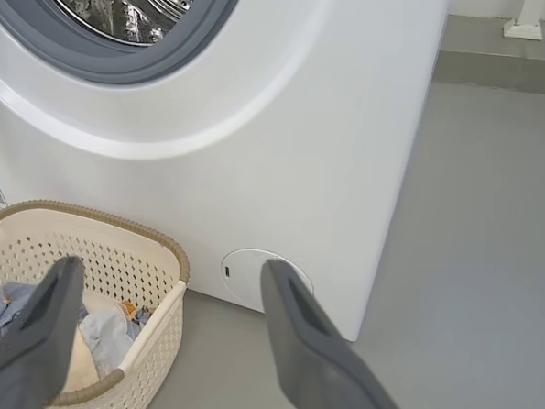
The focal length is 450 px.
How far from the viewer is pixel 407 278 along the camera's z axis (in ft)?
2.098

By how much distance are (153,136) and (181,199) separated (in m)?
0.074

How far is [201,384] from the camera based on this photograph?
1.641ft

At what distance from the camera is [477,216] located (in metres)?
0.744

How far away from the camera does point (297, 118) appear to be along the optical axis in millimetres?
377

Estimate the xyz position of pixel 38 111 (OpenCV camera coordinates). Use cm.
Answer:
(-26.6, -10.8, 47.8)

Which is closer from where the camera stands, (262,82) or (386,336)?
(262,82)

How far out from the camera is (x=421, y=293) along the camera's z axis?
2.043 ft

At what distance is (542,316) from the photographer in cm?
60.8

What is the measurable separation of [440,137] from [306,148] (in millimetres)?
596

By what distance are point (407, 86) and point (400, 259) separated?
1.207 feet

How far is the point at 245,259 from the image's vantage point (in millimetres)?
501

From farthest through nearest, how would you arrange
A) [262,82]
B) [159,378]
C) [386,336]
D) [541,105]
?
[541,105] → [386,336] → [159,378] → [262,82]

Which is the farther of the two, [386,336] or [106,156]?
[386,336]

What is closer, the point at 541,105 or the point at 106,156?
the point at 106,156

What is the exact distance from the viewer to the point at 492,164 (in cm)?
85.2

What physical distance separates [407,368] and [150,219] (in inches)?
12.68

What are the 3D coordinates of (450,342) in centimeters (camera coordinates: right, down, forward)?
(19.3, 15.4, 57.0)

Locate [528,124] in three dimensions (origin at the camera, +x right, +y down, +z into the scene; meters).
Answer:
(0.458, -0.148, 0.954)

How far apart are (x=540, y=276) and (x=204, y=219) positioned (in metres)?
0.441

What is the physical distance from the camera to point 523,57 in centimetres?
97.8

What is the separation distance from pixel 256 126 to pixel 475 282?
39.8 centimetres

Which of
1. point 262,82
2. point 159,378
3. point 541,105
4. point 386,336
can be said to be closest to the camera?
point 262,82
